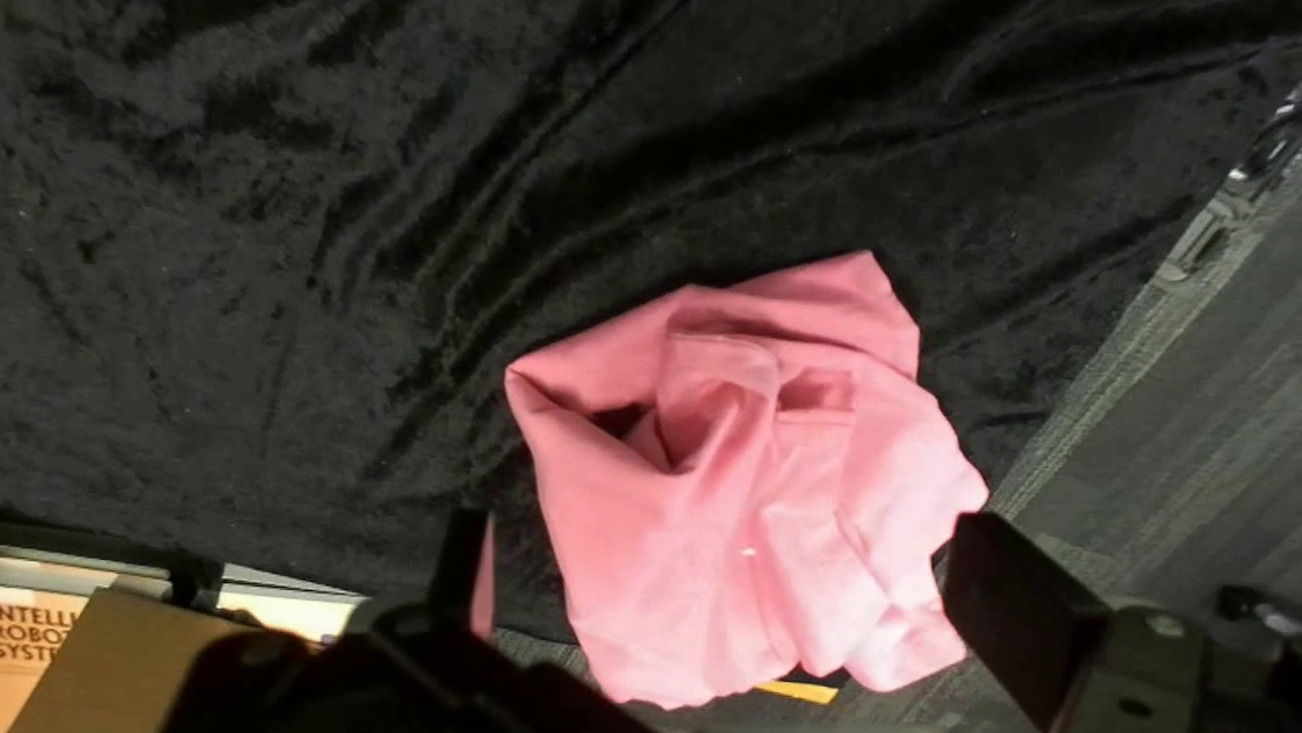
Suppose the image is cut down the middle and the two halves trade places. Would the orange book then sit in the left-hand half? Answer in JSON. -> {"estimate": "no"}
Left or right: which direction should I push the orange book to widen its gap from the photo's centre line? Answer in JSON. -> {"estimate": "left"}
